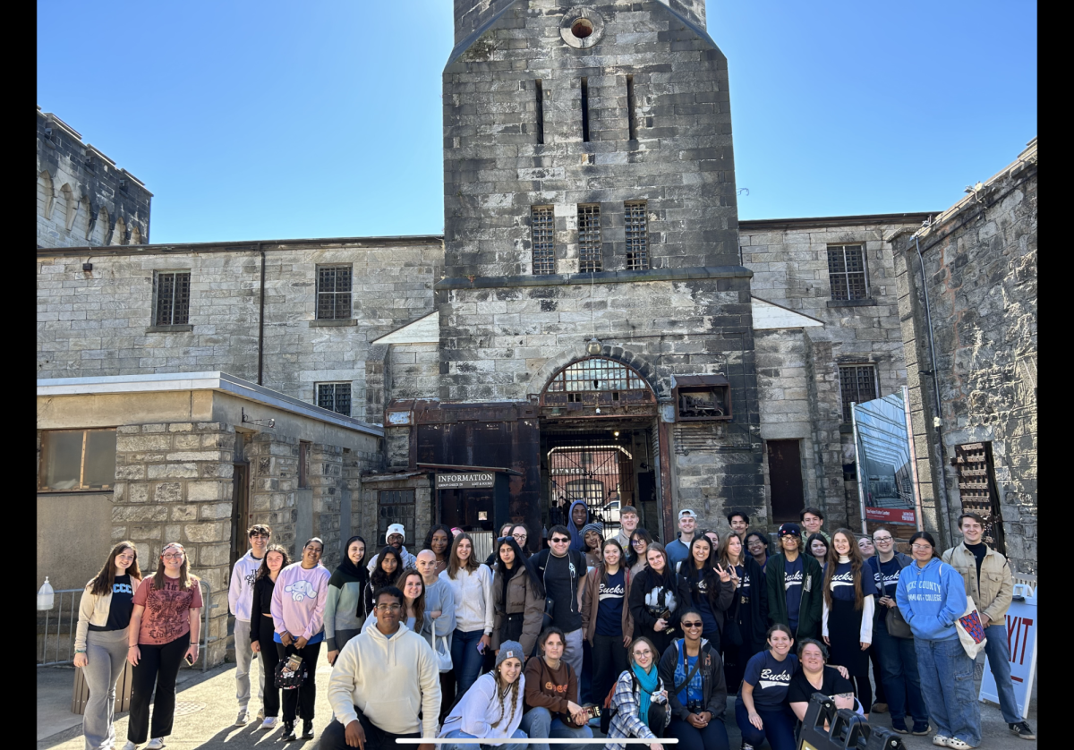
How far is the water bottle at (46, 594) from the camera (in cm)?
758.6
